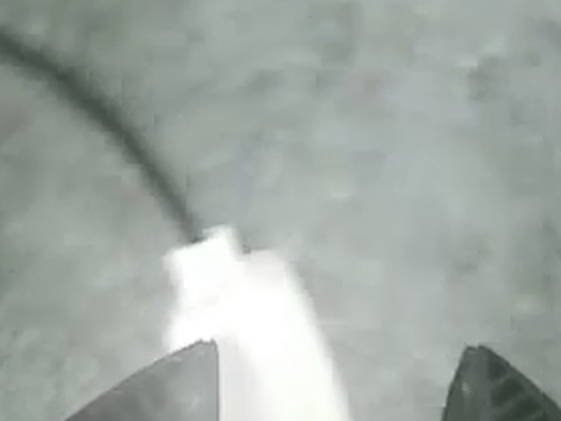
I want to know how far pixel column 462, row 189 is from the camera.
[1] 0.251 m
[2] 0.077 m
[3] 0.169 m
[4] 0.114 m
3

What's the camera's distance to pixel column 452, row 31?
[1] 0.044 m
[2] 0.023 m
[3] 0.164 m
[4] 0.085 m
3

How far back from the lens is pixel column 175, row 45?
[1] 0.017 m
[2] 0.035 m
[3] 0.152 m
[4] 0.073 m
3

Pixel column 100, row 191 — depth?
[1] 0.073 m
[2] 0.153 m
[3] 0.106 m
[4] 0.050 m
2

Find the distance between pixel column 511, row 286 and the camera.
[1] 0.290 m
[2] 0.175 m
2

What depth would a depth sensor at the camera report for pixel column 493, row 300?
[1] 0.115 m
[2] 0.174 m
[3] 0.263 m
2

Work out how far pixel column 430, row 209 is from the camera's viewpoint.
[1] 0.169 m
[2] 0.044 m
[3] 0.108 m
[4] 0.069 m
1

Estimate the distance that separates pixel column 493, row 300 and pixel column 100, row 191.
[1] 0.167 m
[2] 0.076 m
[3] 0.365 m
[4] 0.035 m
2

